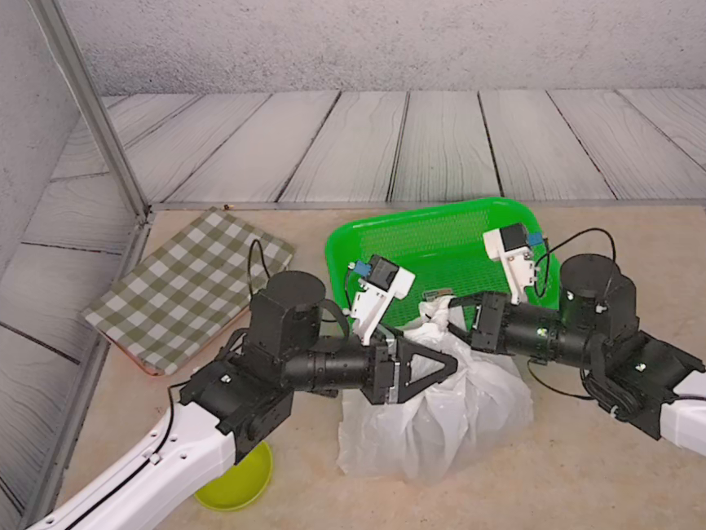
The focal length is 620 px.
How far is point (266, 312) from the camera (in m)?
0.56
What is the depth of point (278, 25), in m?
0.99
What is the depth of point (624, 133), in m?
1.15
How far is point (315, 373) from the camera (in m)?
0.62
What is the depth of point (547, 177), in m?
1.23
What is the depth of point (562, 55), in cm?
103.4
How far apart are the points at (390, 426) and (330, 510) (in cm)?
23.1
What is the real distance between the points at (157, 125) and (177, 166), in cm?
10.1
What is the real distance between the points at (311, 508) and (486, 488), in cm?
24.8
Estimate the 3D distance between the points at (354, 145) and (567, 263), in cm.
65.4
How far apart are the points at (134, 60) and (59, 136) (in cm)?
17.4
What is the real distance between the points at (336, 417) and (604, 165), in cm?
72.6
